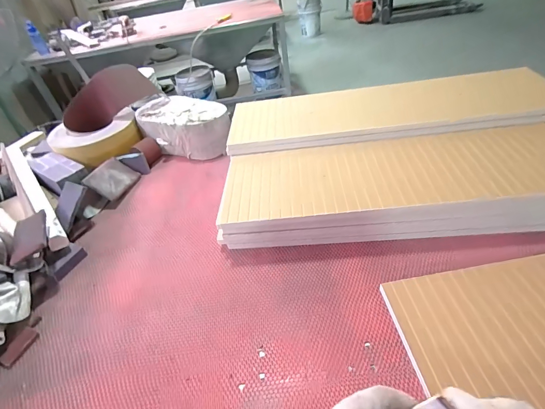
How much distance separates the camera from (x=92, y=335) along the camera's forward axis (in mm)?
561

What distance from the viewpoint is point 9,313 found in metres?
0.555

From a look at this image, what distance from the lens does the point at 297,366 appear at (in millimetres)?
474

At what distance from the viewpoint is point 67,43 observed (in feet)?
6.954

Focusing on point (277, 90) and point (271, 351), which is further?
point (277, 90)

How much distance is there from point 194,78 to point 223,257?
6.535ft

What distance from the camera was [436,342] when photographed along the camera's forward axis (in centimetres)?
45.4

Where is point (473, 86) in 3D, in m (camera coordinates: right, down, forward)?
(0.417, -0.245, 0.669)

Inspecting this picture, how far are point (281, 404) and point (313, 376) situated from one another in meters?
0.058

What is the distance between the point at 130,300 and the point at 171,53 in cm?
217.3

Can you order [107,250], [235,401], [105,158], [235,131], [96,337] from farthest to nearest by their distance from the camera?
[105,158]
[235,131]
[107,250]
[96,337]
[235,401]

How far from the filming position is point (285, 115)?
0.805 metres

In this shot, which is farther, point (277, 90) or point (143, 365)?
point (277, 90)

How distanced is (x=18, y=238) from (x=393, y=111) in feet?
2.657

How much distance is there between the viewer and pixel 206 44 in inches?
91.16

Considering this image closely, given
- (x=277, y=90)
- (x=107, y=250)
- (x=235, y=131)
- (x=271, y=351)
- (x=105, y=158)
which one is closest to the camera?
(x=271, y=351)

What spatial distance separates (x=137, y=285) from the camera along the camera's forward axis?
627 millimetres

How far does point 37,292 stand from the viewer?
0.617 meters

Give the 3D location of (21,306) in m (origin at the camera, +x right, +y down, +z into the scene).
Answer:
(-0.451, 0.183, 0.581)

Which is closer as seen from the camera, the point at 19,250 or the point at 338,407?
the point at 338,407

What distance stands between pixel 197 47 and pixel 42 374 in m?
2.290

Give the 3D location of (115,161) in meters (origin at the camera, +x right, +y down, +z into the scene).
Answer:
(-0.424, -0.117, 0.869)

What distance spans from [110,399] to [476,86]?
0.873 meters
